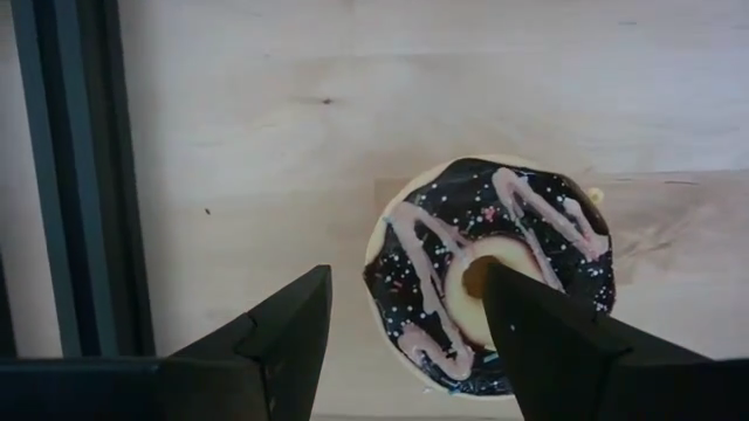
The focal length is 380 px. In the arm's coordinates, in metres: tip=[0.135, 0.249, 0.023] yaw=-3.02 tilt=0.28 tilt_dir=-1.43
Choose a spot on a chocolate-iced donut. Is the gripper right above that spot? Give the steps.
Chocolate-iced donut: pixel (486, 275)
Spot straight below the gripper: (409, 271)
Offset right in the image ≈ 0.019 m
Offset up in the image ≈ 0.003 m
Image right, in the arm's axes = (cos(yaw), sin(yaw)) = (cos(-3.02), sin(-3.02)) = (-0.993, -0.121)
Image up, in the arm's axes = (-sin(yaw), cos(yaw)) = (0.121, -0.993)
Move = offset right × image right + offset up × image up = 0.019 × (-0.993, -0.121) + 0.003 × (0.121, -0.993) = (-0.019, -0.005) m
New position = tip + move = (0.135, 0.249) + (-0.019, -0.005) = (0.116, 0.244) m
Distance to move = √((-0.019)² + (-0.005)²) = 0.01965 m
Lined up (within 0.02 m)? 0.01965 < 0.02, so yes
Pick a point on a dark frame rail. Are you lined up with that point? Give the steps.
Dark frame rail: pixel (70, 176)
Spot straight below the gripper: (409, 271)
Offset right in the image ≈ -0.119 m
Offset up in the image ≈ 0.033 m
Image right, in the arm's axes = (cos(yaw), sin(yaw)) = (cos(-3.02), sin(-3.02)) = (-0.993, -0.121)
Image up, in the arm's axes = (-sin(yaw), cos(yaw)) = (0.121, -0.993)
Move = offset right × image right + offset up × image up = -0.119 × (-0.993, -0.121) + 0.033 × (0.121, -0.993) = (0.122, -0.018) m
New position = tip + move = (0.135, 0.249) + (0.122, -0.018) = (0.257, 0.231) m
Distance to move = √(0.122² + (-0.018)²) = 0.123 m
Lined up (within 0.02 m)? 0.123 ≥ 0.02, so no
